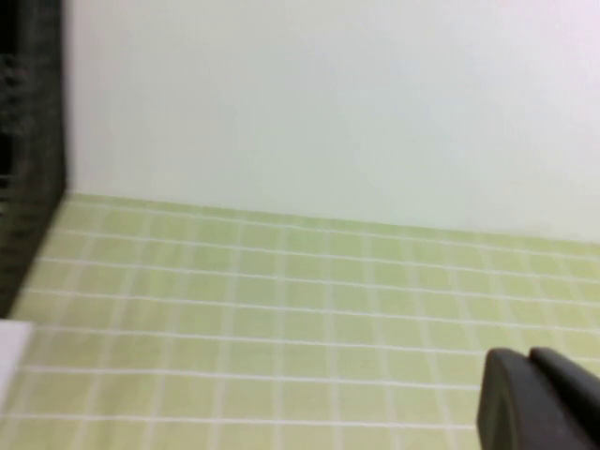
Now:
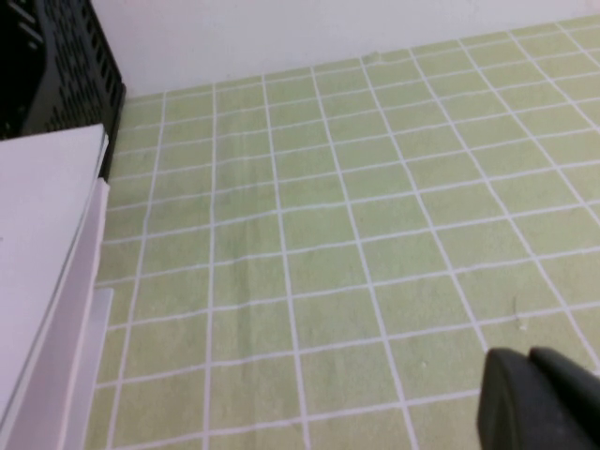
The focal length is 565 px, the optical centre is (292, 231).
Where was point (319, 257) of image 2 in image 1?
[183, 434]
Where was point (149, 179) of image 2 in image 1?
[60, 298]
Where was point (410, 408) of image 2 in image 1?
out of view
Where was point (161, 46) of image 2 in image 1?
[112, 160]
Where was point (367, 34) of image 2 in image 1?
[297, 199]
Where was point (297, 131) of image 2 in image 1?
[208, 282]
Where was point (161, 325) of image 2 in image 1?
out of view
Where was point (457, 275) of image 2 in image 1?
out of view
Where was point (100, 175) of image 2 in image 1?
[15, 288]
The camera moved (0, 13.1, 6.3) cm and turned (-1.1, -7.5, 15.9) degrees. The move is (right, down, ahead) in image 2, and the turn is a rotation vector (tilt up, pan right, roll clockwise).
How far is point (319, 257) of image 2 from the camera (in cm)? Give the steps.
Same point in image 1: (183, 434)
Lens distortion: small
With the camera's turn undone = (183, 434) rotated by (1.1, 7.5, -15.9) degrees = (315, 432)
Shift in y = 432 - 257 = 175 px
Pixels from centre = 432 - 231 = 201 px
Depth = (focal length * move down - pixels from centre * move ahead) / shift = (565 * 13.1 - 201 * 6.3) / 175 = (7401.5 - 1266.3) / 175 = 6135.2 / 175 = 35.1 cm
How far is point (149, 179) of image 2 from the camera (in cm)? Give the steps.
Same point in image 1: (60, 298)
Lens distortion: small
With the camera's turn undone = (60, 298) rotated by (1.1, 7.5, -15.9) degrees = (166, 333)
Shift in y = 333 - 179 = 154 px
Pixels from centre = 333 - 231 = 102 px
Depth = (focal length * move down - pixels from centre * move ahead) / shift = (565 * 13.1 - 102 * 6.3) / 154 = (7401.5 - 642.6) / 154 = 6758.9 / 154 = 43.9 cm
